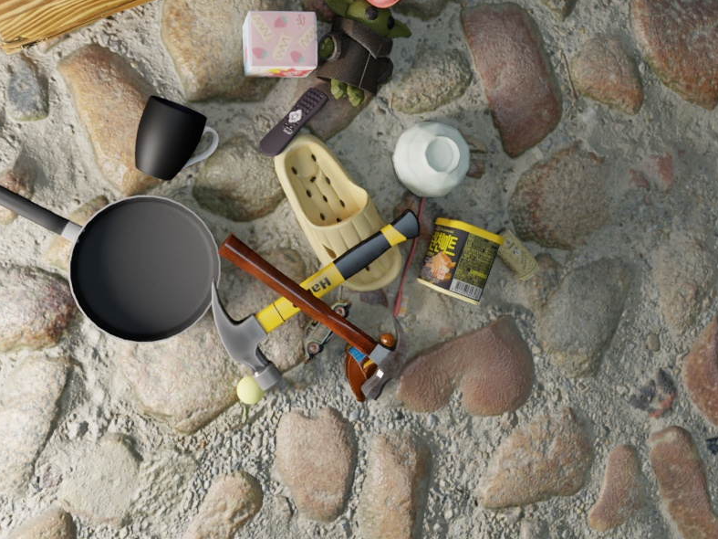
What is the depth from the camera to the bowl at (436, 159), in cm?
123.7
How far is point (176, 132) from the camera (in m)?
1.121
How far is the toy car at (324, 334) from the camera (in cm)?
121.5
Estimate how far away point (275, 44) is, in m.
1.137
